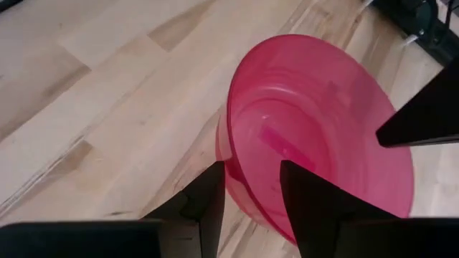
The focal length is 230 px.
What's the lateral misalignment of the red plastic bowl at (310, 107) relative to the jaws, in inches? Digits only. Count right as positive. 1.7
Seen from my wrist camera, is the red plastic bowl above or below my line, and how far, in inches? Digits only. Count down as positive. -0.5
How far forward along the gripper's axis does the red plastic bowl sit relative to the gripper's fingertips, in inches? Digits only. 2.4
